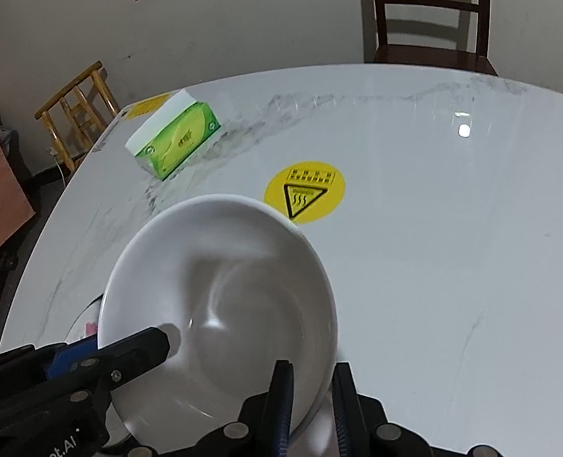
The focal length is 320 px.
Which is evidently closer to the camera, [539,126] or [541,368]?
[541,368]

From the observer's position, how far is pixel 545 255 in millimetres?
246

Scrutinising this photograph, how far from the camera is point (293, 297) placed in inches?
6.02

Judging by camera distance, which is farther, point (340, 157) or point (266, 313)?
point (340, 157)

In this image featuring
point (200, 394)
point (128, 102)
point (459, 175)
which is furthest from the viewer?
point (128, 102)

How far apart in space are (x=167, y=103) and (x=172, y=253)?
0.398m

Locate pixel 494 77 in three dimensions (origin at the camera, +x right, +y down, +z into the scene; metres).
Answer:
(0.366, -0.297, 0.431)

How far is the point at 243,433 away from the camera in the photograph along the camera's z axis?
6.8cm

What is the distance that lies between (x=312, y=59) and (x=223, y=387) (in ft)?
3.891

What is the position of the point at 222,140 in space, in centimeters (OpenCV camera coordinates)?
(-9.5, -14.4, 49.2)

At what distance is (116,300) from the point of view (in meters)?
0.140

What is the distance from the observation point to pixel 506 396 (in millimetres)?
190

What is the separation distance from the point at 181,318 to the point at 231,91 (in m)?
0.536

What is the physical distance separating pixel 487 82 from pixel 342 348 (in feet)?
1.658

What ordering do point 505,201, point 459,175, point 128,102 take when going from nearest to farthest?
point 505,201 → point 459,175 → point 128,102

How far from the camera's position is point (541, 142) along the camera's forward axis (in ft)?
1.071

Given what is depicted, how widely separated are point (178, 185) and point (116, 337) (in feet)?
1.157

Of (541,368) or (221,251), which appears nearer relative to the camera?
(221,251)

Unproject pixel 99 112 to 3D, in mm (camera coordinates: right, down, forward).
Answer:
(-919, -624, 1338)

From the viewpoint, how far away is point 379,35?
0.827 m

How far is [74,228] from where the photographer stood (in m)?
0.515

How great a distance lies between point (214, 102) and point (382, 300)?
496 millimetres

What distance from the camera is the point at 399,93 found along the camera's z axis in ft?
1.468
